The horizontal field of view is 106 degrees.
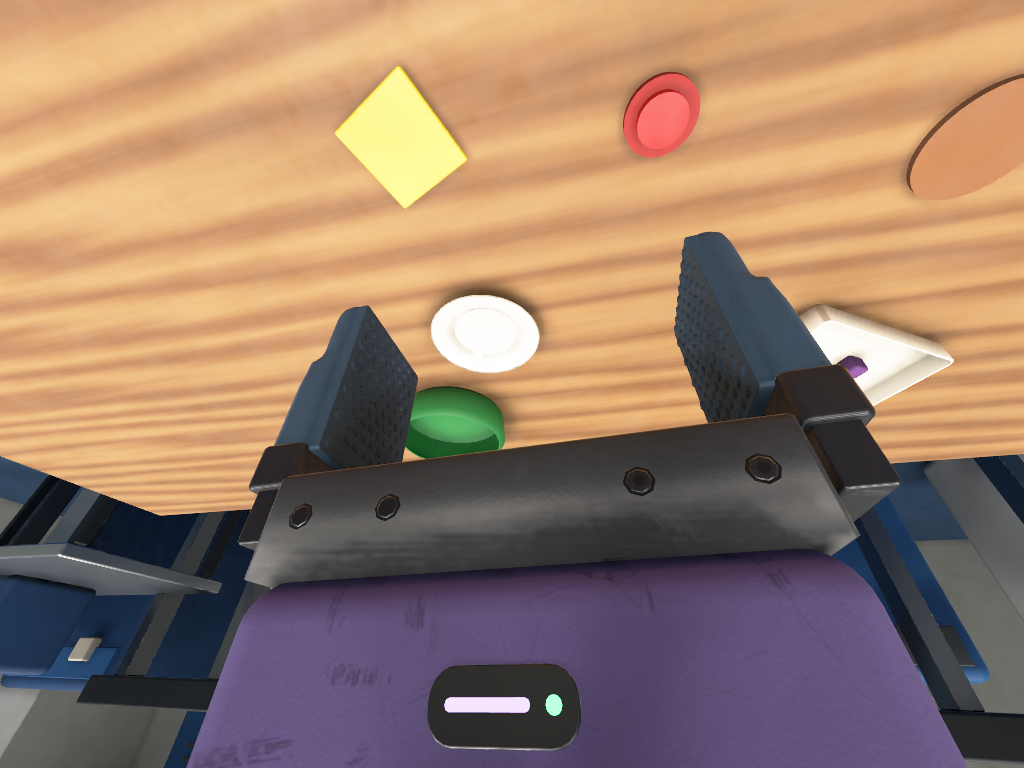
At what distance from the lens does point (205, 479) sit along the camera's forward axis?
802mm

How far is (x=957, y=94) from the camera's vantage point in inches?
10.14

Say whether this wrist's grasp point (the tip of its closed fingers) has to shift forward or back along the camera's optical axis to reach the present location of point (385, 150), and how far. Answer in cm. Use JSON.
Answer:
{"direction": "forward", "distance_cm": 16.2}

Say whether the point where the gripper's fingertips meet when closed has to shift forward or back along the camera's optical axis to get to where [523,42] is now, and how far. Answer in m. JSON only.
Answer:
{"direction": "forward", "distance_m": 0.114}

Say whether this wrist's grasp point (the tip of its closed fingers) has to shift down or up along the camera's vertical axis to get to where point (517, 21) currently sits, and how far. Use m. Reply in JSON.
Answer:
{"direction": "up", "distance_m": 0.198}

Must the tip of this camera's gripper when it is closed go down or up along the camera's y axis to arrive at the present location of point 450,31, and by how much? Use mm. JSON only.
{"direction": "up", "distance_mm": 196}

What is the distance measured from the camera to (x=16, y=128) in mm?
292

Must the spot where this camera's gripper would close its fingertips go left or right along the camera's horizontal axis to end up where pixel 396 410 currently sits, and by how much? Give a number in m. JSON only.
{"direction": "left", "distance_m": 0.044}

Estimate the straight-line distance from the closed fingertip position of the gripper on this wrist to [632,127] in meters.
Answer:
0.229

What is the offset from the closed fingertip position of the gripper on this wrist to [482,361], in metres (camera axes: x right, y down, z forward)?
(-0.040, -0.005, 0.336)

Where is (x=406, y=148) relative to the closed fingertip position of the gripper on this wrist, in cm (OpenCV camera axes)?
(-8.4, -15.4, 16.1)

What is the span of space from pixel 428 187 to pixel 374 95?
0.067 metres

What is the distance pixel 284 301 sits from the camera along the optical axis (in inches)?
16.42

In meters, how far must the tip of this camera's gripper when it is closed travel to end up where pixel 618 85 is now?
0.229

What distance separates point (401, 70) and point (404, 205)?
0.092m

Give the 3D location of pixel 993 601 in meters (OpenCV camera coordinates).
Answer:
(3.927, 1.774, 3.179)

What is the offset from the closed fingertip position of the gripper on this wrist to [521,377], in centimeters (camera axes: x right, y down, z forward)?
(0.7, 1.3, 37.7)

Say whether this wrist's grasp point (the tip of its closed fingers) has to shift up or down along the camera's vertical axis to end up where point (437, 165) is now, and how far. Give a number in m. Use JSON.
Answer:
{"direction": "up", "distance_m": 0.146}

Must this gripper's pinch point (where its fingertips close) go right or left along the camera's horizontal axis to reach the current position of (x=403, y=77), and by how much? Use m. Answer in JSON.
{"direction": "left", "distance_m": 0.077}

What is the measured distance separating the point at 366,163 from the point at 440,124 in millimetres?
67
